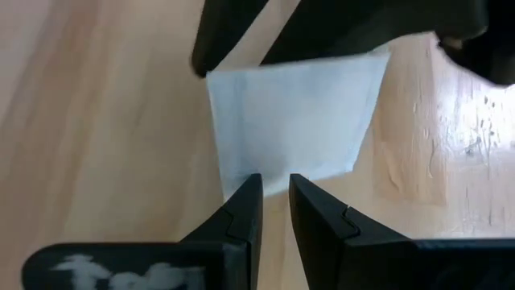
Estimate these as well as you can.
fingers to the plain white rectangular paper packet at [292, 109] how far It measures 3.4 cm.
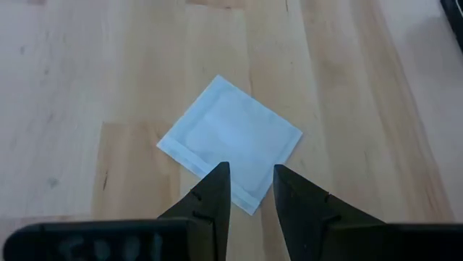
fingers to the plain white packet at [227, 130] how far It measures 3.9 cm.
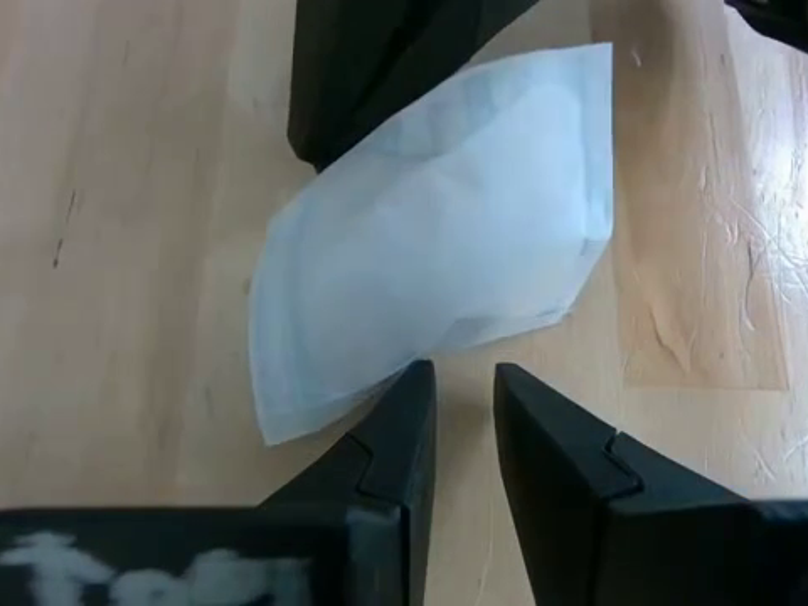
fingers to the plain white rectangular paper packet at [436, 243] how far It measures 3.4 cm.
